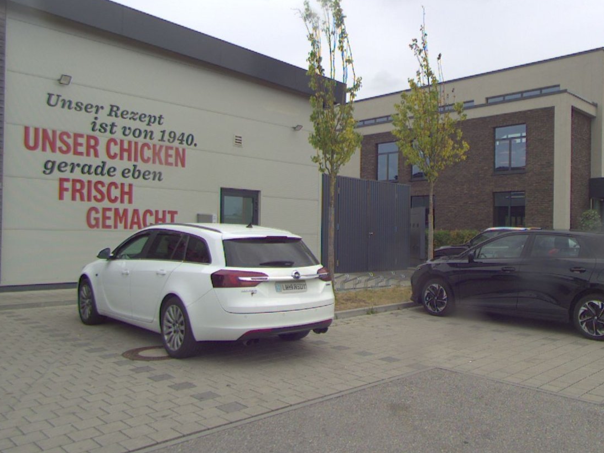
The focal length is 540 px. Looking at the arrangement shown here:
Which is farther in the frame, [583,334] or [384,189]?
[384,189]

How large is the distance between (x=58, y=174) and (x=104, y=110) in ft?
5.74

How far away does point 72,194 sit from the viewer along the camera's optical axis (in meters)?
12.1

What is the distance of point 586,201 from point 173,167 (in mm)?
19413

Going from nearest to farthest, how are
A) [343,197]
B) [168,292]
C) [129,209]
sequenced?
[168,292] < [129,209] < [343,197]

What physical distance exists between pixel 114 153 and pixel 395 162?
18.3m

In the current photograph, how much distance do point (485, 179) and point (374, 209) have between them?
8439 mm

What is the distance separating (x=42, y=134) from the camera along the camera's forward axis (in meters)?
11.7

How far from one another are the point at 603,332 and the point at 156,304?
5847mm

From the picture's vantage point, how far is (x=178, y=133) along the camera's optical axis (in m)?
13.7

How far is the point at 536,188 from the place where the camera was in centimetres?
2261

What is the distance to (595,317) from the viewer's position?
7185 millimetres

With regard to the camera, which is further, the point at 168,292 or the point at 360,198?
the point at 360,198

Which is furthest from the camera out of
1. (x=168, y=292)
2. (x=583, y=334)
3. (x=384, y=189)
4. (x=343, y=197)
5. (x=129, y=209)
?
(x=384, y=189)

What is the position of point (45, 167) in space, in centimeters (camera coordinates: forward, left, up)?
(1171, 520, 117)

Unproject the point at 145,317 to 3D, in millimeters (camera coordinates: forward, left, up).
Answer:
(6726, 1852, -1041)

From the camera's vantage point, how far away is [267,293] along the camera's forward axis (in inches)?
232

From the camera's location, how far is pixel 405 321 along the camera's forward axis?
8.26m

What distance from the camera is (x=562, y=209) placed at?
2194cm

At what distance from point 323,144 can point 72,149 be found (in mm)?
5721

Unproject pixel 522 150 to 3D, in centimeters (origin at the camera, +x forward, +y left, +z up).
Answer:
(2318, -976, 322)

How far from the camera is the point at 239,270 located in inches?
230

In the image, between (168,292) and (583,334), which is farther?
(583,334)
